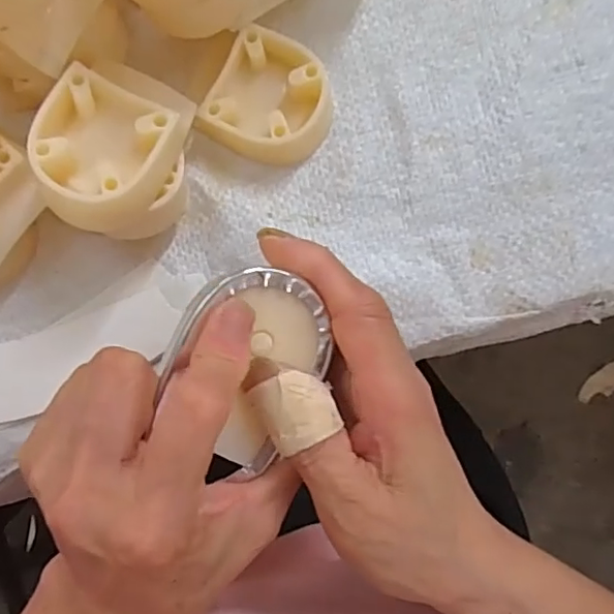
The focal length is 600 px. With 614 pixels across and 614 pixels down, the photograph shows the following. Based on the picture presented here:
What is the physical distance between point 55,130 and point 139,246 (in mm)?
66

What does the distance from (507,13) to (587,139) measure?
0.213 ft

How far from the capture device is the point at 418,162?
0.28 meters

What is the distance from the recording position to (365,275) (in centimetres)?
26.8

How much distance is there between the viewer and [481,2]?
0.916ft

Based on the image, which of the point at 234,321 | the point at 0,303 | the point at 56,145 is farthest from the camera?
the point at 0,303

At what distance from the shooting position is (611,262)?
0.917ft

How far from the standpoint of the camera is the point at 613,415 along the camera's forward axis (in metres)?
1.01

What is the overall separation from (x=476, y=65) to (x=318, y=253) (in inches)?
5.50

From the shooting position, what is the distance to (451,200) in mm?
276

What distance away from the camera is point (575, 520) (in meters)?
1.02

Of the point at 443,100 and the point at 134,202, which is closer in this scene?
the point at 134,202

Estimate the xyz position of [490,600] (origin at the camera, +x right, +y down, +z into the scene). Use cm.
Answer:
(5.9, 9.6, 20.4)

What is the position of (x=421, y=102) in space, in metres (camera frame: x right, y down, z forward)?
(0.048, -0.090, 0.276)

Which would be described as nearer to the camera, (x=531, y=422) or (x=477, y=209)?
(x=477, y=209)

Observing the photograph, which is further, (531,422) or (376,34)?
(531,422)

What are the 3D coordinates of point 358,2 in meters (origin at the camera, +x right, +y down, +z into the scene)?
(0.021, -0.134, 0.274)

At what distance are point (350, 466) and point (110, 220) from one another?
0.397 feet

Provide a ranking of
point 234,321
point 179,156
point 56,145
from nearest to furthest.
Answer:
point 234,321 → point 56,145 → point 179,156

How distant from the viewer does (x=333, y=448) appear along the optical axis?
0.609 ft

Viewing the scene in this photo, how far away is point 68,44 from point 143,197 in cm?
6.7

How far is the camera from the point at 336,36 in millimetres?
273

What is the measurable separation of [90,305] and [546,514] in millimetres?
955
